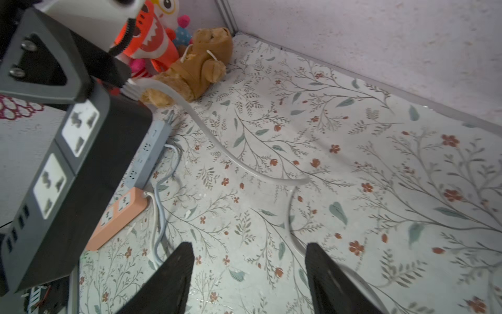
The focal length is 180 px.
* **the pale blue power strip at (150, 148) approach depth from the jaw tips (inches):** 13.2
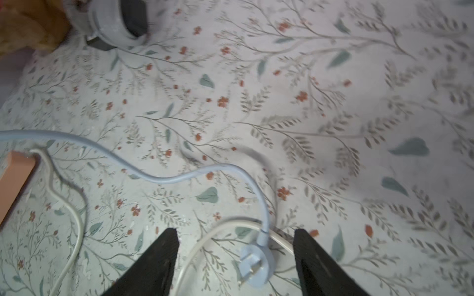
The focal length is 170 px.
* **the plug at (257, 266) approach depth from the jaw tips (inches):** 1.6
